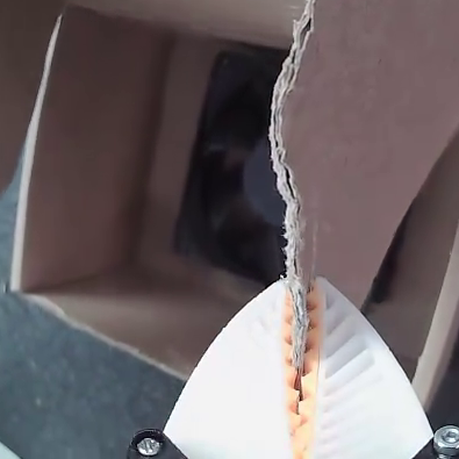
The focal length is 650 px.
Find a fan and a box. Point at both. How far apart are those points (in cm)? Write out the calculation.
Fan: at (230, 223), depth: about 30.2 cm
Box: at (106, 188), depth: about 29.9 cm
Gap across the image: about 6.3 cm
Depth gap = 30.2 - 29.9 = 0.3 cm
Straight-line distance = sqrt(gap across the image^2 + depth gap^2) = sqrt(6.3^2 + 0.3^2) = 6.3 cm
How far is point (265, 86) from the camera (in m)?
0.294
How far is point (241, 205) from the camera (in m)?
0.300
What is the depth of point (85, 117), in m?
0.276
